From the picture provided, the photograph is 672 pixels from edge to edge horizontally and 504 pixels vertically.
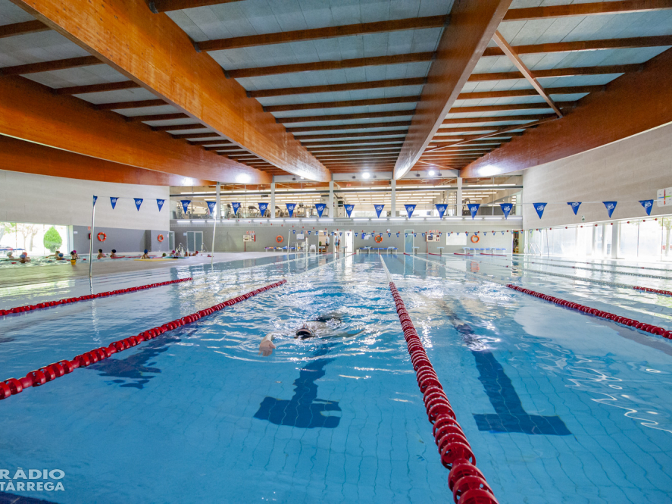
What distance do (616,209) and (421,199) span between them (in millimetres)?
13745

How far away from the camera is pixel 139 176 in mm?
9789

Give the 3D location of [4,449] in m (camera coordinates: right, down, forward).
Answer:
(-1.52, 0.91, 1.58)

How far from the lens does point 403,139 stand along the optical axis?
968 centimetres

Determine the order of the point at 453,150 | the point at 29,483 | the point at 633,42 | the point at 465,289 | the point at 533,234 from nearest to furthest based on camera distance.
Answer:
the point at 29,483
the point at 633,42
the point at 465,289
the point at 453,150
the point at 533,234

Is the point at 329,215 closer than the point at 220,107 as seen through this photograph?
No

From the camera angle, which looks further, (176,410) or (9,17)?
(9,17)

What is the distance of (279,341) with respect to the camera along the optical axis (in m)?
3.26

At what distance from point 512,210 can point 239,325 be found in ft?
71.2

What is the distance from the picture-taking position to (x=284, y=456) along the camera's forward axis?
5.24 feet

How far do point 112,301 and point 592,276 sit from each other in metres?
9.92

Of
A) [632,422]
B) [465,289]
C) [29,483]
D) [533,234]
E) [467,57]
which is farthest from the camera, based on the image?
[533,234]

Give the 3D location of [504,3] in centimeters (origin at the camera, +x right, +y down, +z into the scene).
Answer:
(142, -211, 299)

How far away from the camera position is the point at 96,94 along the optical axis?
234 inches

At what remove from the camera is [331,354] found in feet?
9.56

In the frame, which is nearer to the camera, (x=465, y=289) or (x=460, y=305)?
(x=460, y=305)

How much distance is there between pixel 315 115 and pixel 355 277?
12.3 ft

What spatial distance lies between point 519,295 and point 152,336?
542 centimetres

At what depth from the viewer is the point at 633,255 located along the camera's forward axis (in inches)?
590

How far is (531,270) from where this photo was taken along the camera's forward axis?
10207mm

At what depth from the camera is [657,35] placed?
14.9 feet

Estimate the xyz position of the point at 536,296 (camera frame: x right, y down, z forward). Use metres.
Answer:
(3.18, 0.71, 5.62)

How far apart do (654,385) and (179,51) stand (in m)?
5.85
